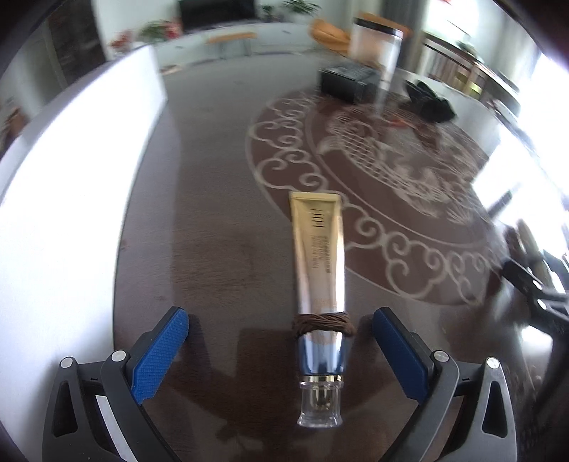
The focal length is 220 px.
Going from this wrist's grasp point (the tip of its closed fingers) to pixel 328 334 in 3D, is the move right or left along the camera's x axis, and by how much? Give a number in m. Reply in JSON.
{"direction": "right", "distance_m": 0.022}

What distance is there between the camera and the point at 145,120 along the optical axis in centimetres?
17.9

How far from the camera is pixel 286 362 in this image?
4.31 inches

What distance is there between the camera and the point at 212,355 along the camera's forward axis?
11.1 cm

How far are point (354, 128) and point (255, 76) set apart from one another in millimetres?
212

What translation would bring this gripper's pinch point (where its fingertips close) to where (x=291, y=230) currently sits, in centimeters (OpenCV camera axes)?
(0.9, -4.6, 1.6)

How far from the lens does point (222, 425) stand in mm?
92

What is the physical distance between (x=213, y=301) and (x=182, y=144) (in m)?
0.167

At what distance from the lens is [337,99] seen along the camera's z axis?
0.231 meters

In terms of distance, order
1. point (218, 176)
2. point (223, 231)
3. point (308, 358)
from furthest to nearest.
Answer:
point (218, 176)
point (223, 231)
point (308, 358)

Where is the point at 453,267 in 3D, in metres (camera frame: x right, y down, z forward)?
(0.136, 0.016, 0.131)

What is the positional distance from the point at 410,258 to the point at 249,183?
0.133m

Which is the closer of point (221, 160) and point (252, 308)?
point (252, 308)

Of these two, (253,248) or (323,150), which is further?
(323,150)

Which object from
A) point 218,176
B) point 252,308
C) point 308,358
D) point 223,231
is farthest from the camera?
point 218,176

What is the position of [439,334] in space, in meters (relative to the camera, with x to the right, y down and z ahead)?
(0.108, 0.059, 0.110)

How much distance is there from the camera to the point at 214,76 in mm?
295

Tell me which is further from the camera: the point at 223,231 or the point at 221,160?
the point at 221,160

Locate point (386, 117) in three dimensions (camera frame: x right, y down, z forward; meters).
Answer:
(0.136, -0.166, 0.220)

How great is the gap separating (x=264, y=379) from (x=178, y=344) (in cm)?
5.0

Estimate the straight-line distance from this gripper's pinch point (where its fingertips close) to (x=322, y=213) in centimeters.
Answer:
6.5

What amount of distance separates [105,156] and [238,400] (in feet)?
0.619

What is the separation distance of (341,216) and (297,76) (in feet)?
0.950

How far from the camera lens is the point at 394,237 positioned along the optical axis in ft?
0.469

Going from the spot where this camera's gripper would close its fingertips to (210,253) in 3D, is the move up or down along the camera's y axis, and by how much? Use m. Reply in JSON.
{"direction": "up", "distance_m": 0.031}

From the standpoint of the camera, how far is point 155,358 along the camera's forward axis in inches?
2.85

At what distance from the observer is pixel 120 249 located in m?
0.142
